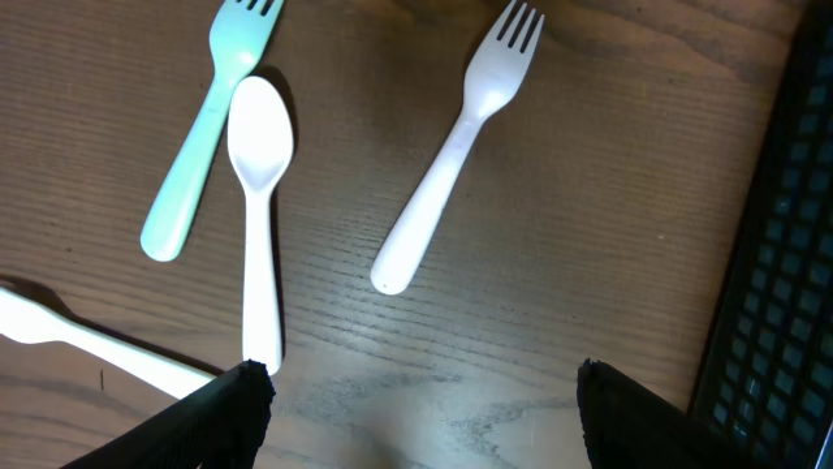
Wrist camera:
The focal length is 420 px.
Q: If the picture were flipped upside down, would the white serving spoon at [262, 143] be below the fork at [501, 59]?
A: no
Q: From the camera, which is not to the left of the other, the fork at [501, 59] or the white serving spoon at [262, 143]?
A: the fork
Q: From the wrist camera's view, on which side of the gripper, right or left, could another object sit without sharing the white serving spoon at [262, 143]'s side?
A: right
